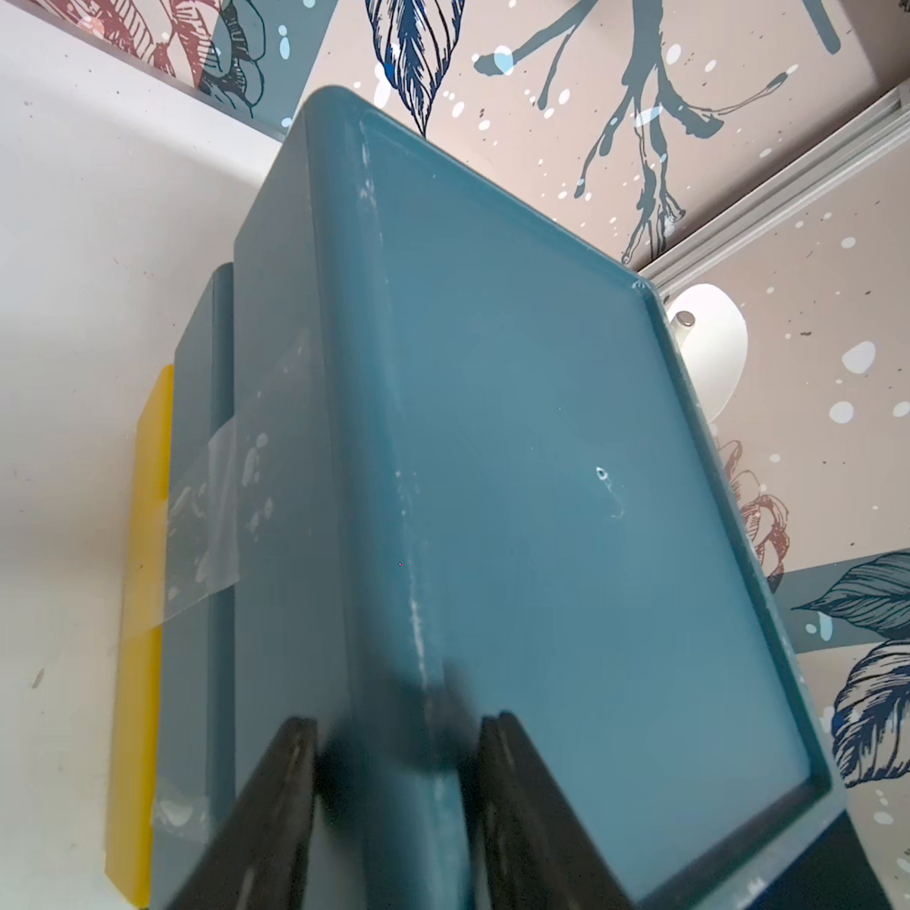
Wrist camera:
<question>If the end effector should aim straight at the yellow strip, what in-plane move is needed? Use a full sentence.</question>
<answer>In its own frame, the gripper should go toward the yellow strip by 4.4 inches to the left and 5.0 inches down.</answer>
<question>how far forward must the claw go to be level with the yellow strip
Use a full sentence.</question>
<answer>Looking down the gripper's axis, the fingertips are behind the yellow strip by 2.6 inches.</answer>
